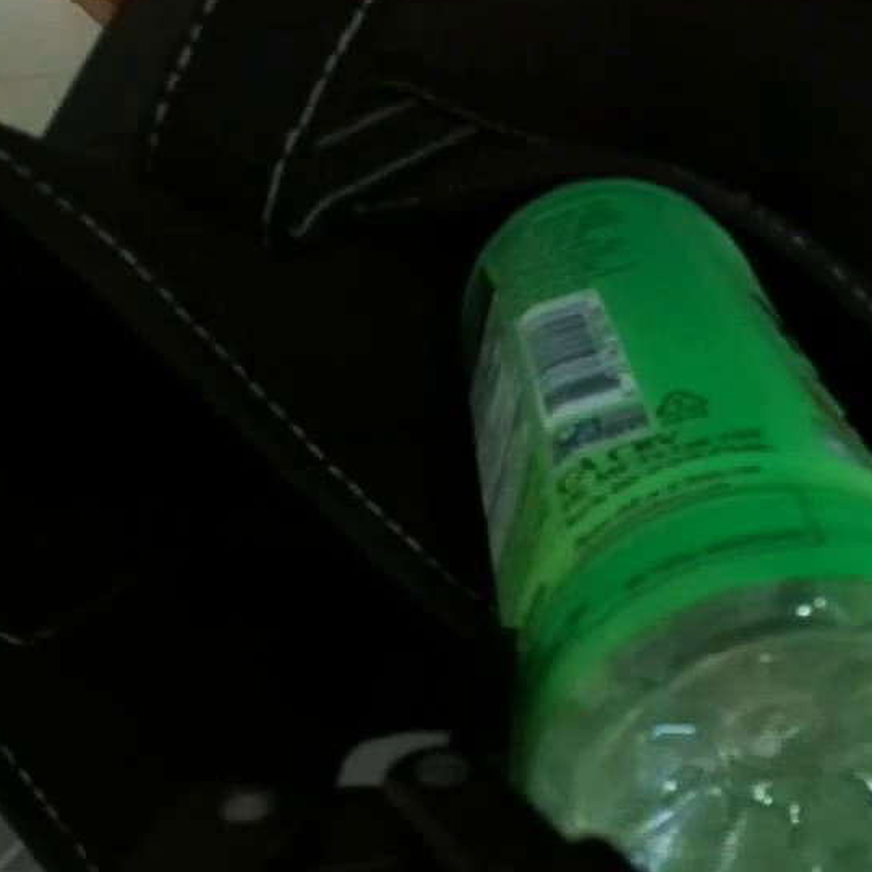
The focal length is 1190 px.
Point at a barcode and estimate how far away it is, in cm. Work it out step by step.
Position in the image: (559, 355)
Edge pixels: (528, 369), (620, 342)
Apparent span = sqrt((620 - 528)**2 + (369 - 342)**2) = 96 px
True span ~ 1.6 cm
Distance = focal length * true span / apparent span = 1190 * 1.6 / 96 = 19.8 cm
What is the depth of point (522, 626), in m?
0.16
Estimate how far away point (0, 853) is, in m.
0.38
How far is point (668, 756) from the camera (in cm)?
14.4
